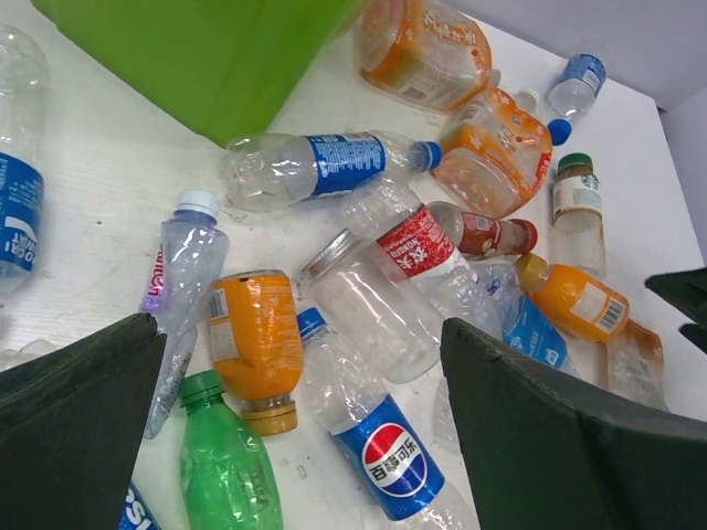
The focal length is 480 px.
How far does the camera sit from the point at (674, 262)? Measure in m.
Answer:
0.735 m
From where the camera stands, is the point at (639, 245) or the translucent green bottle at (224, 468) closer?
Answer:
the translucent green bottle at (224, 468)
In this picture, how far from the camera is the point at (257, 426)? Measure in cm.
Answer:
33.1 cm
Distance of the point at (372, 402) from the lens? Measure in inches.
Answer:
14.5 in
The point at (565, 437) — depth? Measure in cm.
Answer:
7.6 cm
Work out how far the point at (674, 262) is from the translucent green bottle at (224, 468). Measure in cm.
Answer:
71.9 cm
